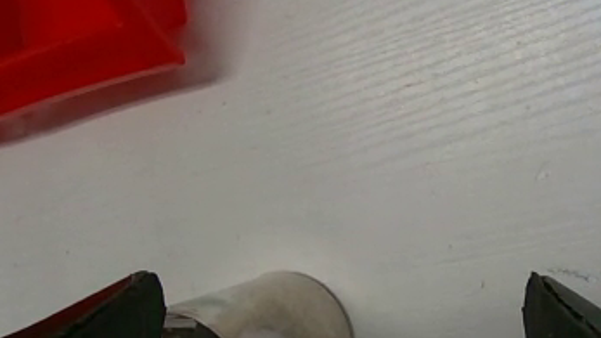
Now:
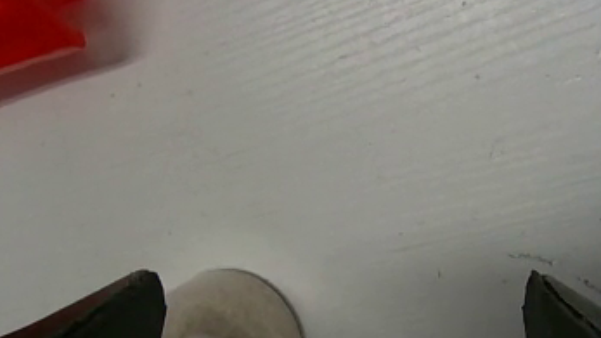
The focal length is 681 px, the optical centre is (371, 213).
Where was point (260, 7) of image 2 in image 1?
[338, 40]
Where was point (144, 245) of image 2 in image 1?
[214, 247]
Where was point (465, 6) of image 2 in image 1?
[519, 45]
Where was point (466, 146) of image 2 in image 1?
[514, 169]
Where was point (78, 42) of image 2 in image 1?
[179, 60]
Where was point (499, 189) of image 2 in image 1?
[542, 209]
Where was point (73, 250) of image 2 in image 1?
[149, 248]
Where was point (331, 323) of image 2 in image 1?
[380, 326]
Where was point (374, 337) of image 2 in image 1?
out of view
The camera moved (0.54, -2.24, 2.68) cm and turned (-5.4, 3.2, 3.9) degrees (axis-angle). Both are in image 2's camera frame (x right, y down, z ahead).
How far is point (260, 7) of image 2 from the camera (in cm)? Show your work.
In image 1: (338, 40)
Lens distortion: small
Without the rotation = (338, 40) rotated by (5.4, -3.2, -3.9) degrees = (284, -27)
Parallax in y = -27 − 7 = -34 px
Pixels from centre = -27 − 213 = -240 px
Depth = (focal length × move down − pixels from centre × move ahead) ÷ parallax = (681 × (-2.24) − (-240) × 2.68) ÷ (-34) = (-1525.44 − (-643.2)) ÷ (-34) = -882.24 ÷ (-34) = 25.9 cm
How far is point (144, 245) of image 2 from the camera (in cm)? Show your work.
In image 1: (214, 247)
Lens distortion: small
Without the rotation = (214, 247) rotated by (5.4, -3.2, -3.9) degrees = (174, 195)
Parallax in y = 195 − 245 = -50 px
Pixels from centre = 195 − 213 = -18 px
Depth = (focal length × move down − pixels from centre × move ahead) ÷ parallax = (681 × (-2.24) − (-18) × 2.68) ÷ (-50) = (-1525.44 − (-48.24)) ÷ (-50) = -1477.2 ÷ (-50) = 29.5 cm
